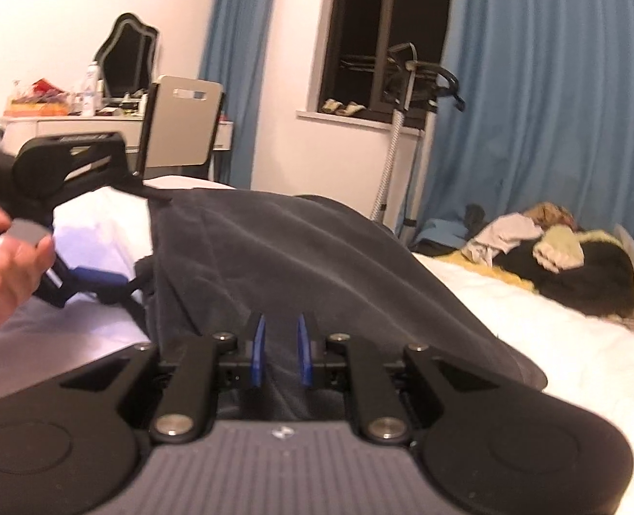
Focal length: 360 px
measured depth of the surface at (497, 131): 1.300 m
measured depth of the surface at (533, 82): 1.146 m
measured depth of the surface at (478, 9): 1.144 m
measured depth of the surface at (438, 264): 0.546 m
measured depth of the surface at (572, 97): 1.083 m
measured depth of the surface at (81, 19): 1.111 m
